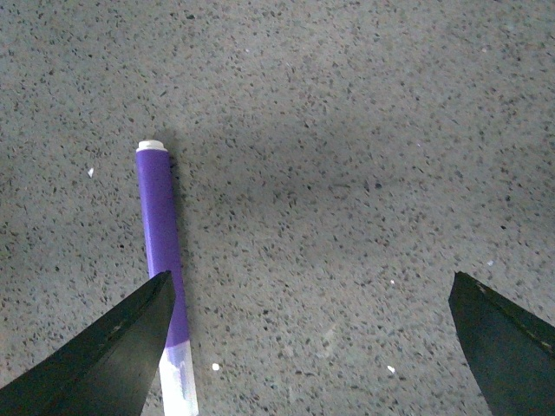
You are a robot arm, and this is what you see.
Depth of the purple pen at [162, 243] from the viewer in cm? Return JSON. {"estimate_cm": 16.1}
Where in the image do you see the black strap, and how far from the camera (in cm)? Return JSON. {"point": null, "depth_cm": null}
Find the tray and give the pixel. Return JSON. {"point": null}
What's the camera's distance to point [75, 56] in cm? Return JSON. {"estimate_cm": 18.5}
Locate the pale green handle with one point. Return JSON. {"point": null}
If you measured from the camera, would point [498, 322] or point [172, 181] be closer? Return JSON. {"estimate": "point [498, 322]"}
